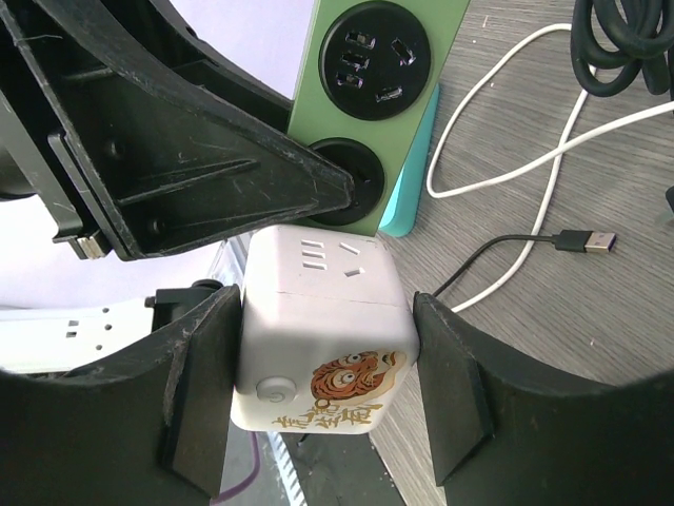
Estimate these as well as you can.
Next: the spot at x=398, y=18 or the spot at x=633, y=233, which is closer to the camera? The spot at x=398, y=18 is the nearer one.
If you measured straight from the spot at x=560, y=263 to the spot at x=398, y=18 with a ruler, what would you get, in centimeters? Approximately 18.7 cm.
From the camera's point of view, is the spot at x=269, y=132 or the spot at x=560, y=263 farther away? The farther one is the spot at x=560, y=263.
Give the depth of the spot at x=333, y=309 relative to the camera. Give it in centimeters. Estimated at 12.6 cm.
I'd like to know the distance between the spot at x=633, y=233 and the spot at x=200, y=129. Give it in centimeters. ~22.5 cm
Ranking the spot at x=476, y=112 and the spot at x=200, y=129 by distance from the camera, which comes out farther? The spot at x=476, y=112 is the farther one.
